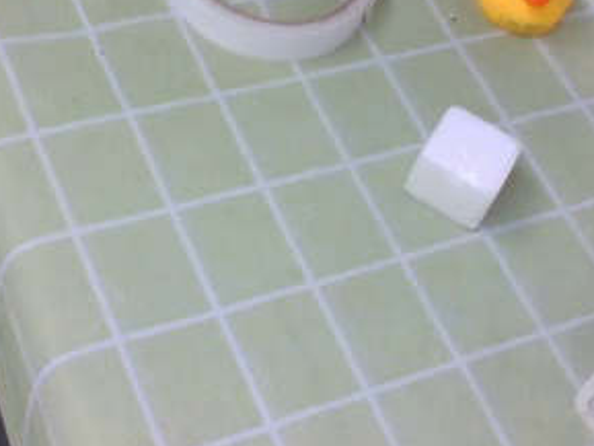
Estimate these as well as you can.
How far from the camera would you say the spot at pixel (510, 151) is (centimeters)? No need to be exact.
approx. 50 cm
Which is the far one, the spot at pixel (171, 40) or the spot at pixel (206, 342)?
the spot at pixel (171, 40)
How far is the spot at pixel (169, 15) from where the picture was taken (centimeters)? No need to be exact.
approx. 55 cm
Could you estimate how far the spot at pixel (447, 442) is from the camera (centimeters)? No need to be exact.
approx. 46 cm
